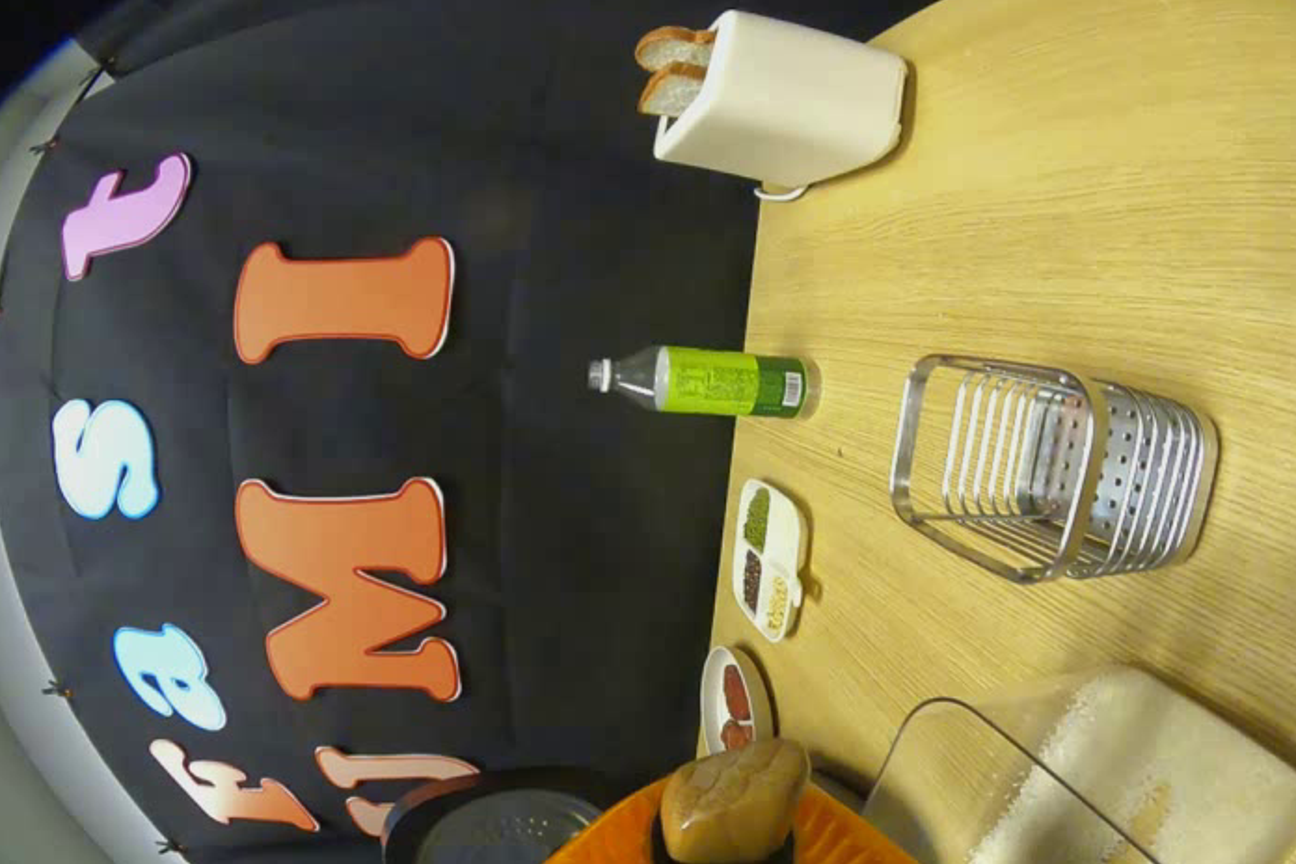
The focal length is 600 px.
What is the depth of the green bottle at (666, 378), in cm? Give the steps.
Actual size ≈ 20.5 cm
Edges: (588, 371), (811, 393)
Size in pixels = sqrt((811 - 588)^2 + (393 - 371)^2) = 224 px
Depth = focal length * actual size / size in pixels = 600 * 20.5 / 224 = 54.9 cm
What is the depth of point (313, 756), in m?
0.776
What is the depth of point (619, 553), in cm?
81.9
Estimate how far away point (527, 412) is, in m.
0.725
